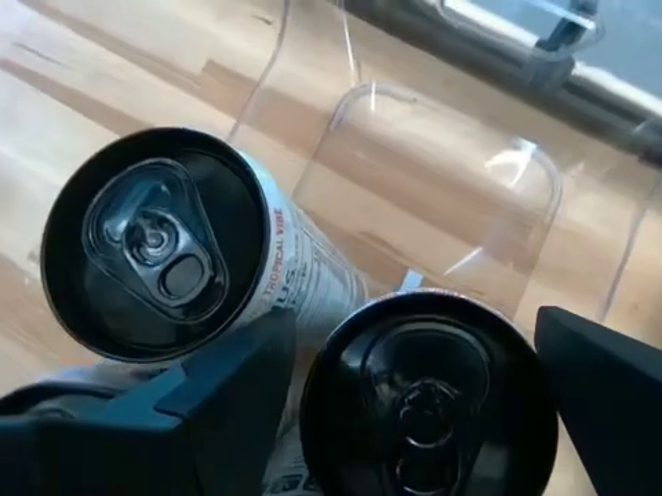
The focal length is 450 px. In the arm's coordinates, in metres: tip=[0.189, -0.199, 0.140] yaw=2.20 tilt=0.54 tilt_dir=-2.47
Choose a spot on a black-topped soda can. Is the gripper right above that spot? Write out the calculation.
Black-topped soda can: at (429, 414)
Where the gripper would land: (422, 325)
Offset right in the image ≈ 0.001 m
Offset up in the image ≈ -0.019 m
Image right, in the arm's axes = (cos(yaw), sin(yaw)) = (cos(2.20), sin(2.20)) = (-0.589, 0.808)
Image up, in the arm's axes = (-sin(yaw), cos(yaw)) = (-0.808, -0.589)
Move = offset right × image right + offset up × image up = 0.001 × (-0.589, 0.808) + (-0.019) × (-0.808, -0.589) = (0.015, 0.012) m
Goal = tip + move = (0.189, -0.199) + (0.015, 0.012) = (0.204, -0.187) m
Length of the move = √(0.015² + 0.012²) = 0.019 m
Lined up (within 0.02 m)? 0.019 < 0.02, so yes
